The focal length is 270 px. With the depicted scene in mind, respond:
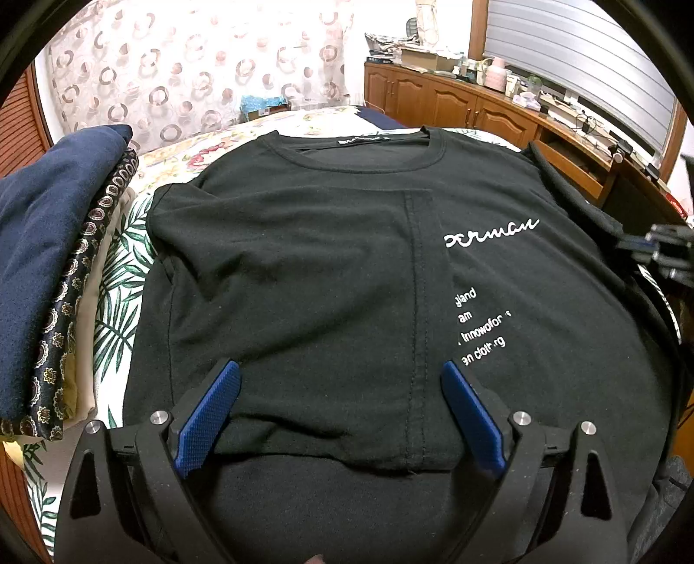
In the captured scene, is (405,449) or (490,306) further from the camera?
(490,306)

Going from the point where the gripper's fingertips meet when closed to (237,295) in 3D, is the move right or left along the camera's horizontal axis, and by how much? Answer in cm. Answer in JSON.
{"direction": "left", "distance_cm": 5.4}

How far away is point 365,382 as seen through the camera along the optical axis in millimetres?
109

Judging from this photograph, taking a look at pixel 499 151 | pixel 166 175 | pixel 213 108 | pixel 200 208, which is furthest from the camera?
pixel 213 108

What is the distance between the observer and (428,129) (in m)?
0.279

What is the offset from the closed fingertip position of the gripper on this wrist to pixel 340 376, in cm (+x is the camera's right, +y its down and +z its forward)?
(-0.1, 0.0, -2.0)

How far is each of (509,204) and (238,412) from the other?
0.244m

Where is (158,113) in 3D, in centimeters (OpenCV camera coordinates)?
(-122.2, -119.8, 116.9)

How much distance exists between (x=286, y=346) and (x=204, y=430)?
0.053 metres

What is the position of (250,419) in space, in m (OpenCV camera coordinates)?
(-0.037, 0.051, 0.096)

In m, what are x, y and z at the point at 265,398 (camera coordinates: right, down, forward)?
(-0.031, 0.043, 0.101)

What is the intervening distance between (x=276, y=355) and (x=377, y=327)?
0.047 meters

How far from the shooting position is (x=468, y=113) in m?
1.097

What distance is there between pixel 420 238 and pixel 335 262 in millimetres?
57

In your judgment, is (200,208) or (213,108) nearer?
(200,208)

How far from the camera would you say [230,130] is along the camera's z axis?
100.7 centimetres

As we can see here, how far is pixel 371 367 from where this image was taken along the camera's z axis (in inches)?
4.45

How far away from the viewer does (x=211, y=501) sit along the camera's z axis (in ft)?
0.248

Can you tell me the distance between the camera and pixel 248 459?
9.0 centimetres

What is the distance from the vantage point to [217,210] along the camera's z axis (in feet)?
0.530

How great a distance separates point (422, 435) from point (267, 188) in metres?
0.191

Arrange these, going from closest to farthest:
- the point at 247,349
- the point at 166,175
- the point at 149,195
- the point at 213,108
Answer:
the point at 247,349, the point at 149,195, the point at 166,175, the point at 213,108

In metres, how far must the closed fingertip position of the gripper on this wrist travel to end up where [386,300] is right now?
0.038

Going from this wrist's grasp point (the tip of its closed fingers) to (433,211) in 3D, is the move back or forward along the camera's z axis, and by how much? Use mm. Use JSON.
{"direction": "forward", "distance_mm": 46}

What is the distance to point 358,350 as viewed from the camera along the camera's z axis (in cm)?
11.7

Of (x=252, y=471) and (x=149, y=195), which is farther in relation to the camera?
(x=149, y=195)

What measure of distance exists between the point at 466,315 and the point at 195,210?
18.0 cm
